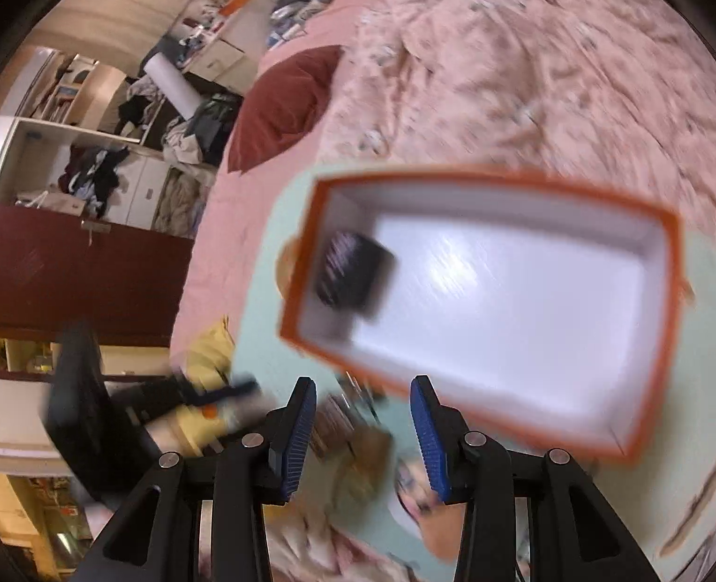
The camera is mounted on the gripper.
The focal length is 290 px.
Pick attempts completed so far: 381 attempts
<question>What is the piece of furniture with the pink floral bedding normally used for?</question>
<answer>It is a bed, normally used for sleeping and resting.</answer>
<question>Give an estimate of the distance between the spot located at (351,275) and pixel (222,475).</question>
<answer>About 17.1 cm.</answer>
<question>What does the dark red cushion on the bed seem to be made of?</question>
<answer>It seems to be made of a soft fabric.</answer>
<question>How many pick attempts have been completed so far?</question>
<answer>381 attempts</answer>
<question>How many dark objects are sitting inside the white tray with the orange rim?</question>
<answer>There is one dark object inside the tray.</answer>
